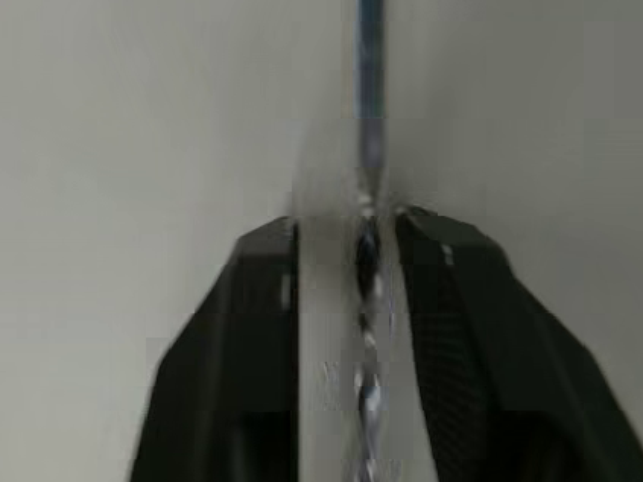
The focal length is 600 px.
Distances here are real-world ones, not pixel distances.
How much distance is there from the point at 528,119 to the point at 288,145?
0.039 m

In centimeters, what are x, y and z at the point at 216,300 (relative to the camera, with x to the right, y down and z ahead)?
(-1.3, 0.7, 7.3)

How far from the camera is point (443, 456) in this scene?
0.258 ft

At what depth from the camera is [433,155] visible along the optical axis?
0.098 metres

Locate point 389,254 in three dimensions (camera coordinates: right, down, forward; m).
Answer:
(0.011, 0.002, 0.101)

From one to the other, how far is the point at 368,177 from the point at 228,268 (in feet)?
0.108

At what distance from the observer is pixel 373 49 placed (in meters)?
0.097

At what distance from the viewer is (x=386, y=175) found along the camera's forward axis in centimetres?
10.0

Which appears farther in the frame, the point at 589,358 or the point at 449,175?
the point at 449,175

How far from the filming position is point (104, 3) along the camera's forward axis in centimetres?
9.9

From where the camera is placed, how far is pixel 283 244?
8.2 cm

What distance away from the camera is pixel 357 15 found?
0.315 feet

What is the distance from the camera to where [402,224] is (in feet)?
0.315

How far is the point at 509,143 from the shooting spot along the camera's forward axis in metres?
0.097

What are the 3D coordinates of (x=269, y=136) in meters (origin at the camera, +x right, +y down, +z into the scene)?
(-0.009, -0.018, 0.100)

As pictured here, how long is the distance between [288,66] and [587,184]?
5.2cm

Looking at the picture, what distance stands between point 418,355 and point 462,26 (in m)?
0.052

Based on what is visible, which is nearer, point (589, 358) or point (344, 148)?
point (589, 358)

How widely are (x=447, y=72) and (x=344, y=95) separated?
1.7 centimetres
